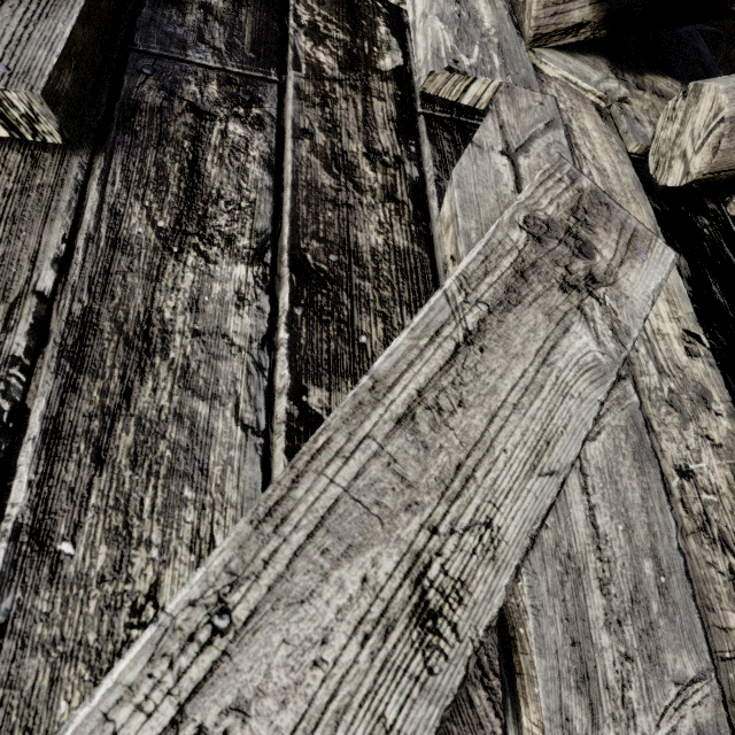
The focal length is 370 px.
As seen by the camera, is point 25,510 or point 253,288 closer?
point 25,510

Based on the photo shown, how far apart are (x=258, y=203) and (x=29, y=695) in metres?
1.37

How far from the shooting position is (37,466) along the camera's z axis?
2.82ft

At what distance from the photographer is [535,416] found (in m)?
0.97

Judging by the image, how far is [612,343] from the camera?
43.3 inches

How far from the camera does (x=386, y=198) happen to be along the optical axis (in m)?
1.44

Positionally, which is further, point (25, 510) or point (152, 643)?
point (25, 510)

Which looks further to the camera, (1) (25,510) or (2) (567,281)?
(2) (567,281)

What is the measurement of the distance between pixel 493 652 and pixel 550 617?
180mm

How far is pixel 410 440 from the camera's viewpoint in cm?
88

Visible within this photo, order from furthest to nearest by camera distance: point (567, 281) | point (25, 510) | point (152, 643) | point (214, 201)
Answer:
1. point (214, 201)
2. point (567, 281)
3. point (25, 510)
4. point (152, 643)

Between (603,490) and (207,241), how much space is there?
1.44 meters

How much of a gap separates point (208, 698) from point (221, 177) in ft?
4.66

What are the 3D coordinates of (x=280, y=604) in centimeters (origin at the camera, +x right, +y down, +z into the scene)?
(-17, 46, 72)

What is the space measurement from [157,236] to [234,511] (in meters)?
0.86

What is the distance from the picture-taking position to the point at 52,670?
2.44 feet

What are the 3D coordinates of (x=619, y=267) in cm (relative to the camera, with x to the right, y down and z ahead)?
(83, -33, 120)

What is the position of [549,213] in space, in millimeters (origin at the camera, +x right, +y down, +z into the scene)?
(596, -506, 1203)

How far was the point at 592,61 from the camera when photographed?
209cm

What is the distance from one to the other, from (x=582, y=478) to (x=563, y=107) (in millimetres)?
1920

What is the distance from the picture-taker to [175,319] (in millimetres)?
1064

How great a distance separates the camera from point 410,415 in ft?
2.93

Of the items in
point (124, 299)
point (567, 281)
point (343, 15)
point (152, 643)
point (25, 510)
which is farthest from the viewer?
point (343, 15)
